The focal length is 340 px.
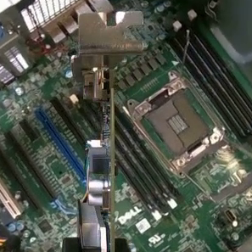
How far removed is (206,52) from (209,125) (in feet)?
0.264

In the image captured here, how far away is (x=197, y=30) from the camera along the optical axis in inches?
15.05

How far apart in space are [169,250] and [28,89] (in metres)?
0.230

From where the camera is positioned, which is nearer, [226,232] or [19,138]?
[19,138]

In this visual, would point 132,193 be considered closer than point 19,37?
No

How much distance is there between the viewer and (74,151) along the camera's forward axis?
0.361 meters

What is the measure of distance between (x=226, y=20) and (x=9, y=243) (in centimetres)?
30.4

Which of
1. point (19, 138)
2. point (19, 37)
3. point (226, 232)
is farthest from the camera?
point (226, 232)

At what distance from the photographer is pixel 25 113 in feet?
1.164

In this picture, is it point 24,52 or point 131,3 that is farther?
point 131,3

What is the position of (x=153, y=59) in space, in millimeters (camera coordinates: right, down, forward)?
(28, -72, 371)

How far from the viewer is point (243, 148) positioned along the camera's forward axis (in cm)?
38.5

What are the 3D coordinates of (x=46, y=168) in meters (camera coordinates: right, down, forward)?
(-0.086, 0.046, 0.357)

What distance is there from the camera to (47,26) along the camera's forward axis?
33.3 cm

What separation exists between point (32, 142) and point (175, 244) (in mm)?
188

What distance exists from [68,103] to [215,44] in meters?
0.176

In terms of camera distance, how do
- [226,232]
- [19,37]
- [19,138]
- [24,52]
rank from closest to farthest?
[19,37] < [24,52] < [19,138] < [226,232]

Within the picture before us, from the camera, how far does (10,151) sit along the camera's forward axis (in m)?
0.352

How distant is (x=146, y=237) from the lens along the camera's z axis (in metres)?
0.365

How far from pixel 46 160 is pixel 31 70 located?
10.0 cm

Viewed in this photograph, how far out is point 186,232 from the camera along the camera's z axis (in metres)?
0.372

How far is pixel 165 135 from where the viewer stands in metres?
0.374

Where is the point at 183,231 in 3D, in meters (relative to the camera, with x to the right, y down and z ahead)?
(0.060, 0.112, 0.371)
